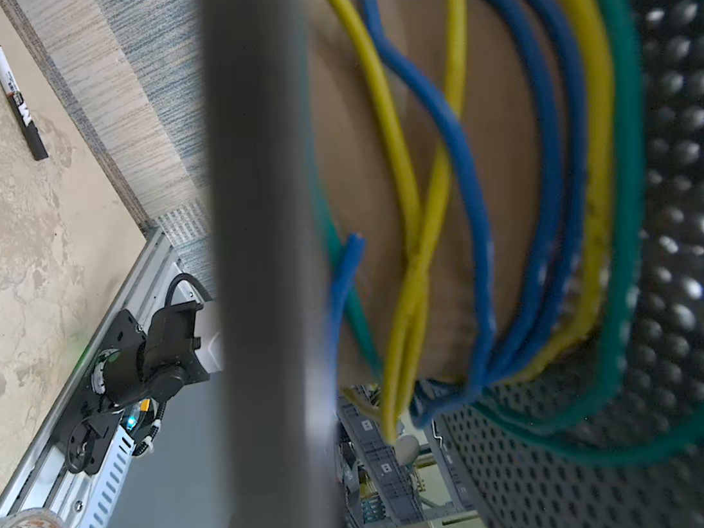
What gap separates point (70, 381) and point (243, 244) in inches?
21.49

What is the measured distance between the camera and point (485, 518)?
120 millimetres

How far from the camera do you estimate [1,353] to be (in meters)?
0.394

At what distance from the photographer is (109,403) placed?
0.488 meters

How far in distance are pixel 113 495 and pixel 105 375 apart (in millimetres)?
127

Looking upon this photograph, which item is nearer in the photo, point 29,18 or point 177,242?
point 29,18

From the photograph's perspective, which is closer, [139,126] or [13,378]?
[13,378]

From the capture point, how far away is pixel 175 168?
70.8 cm

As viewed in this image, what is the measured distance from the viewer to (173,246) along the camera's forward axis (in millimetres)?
786

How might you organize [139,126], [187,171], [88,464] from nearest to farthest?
[88,464]
[139,126]
[187,171]

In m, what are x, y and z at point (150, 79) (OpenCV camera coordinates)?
(-0.322, -0.275, 0.629)

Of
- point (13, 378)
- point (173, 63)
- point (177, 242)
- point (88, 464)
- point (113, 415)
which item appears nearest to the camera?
point (13, 378)

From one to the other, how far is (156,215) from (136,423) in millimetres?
351

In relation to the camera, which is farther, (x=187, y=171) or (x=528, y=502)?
(x=187, y=171)

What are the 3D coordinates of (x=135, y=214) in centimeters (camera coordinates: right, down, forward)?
(-38.0, -8.1, 70.4)

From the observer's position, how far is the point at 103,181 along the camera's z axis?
629 mm

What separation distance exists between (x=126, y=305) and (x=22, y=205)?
0.195 meters

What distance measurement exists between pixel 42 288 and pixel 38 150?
0.173m

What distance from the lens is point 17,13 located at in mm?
560

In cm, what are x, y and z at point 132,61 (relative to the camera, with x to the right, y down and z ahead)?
(-34.4, -29.7, 61.3)

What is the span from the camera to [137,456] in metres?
0.542

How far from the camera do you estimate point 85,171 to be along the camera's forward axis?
594 millimetres
